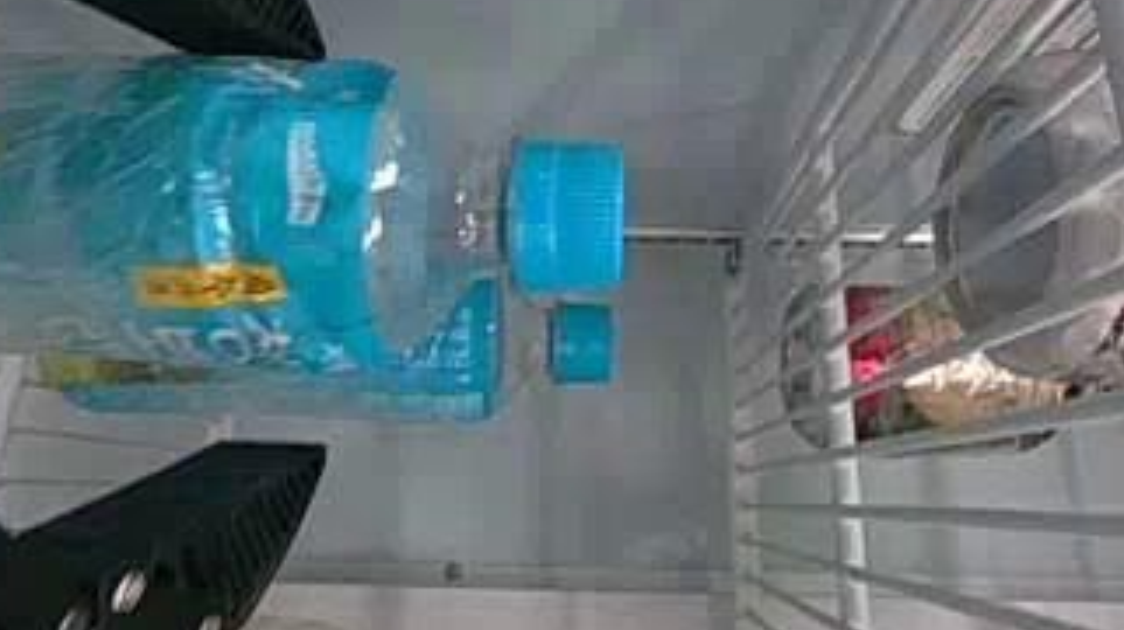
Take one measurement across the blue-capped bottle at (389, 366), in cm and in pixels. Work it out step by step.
Real span ≈ 18.7 cm
Edges: (134, 412), (610, 327)
Span in the image = sqrt((610 - 134)^2 + (412 - 327)^2) = 484 px
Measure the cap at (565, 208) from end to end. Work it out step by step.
Real span ≈ 3.0 cm
Edges: (565, 141), (565, 288)
Span in the image = 288 - 141 = 147 px
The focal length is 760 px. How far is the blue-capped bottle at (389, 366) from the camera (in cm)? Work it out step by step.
Distance = focal length * real span / span in the image = 760 * 18.7 / 484 = 29.4 cm
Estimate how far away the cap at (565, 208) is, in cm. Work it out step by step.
Distance = focal length * real span / span in the image = 760 * 3.0 / 147 = 15.5 cm
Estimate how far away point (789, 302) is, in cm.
31.6
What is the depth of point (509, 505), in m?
0.425
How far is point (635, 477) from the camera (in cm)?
42.8
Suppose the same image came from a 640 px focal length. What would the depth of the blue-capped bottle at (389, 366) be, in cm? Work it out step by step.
Distance = focal length * real span / span in the image = 640 * 18.7 / 484 = 24.7 cm
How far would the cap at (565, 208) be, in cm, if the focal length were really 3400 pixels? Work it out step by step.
Distance = focal length * real span / span in the image = 3400 * 3.0 / 147 = 69.4 cm
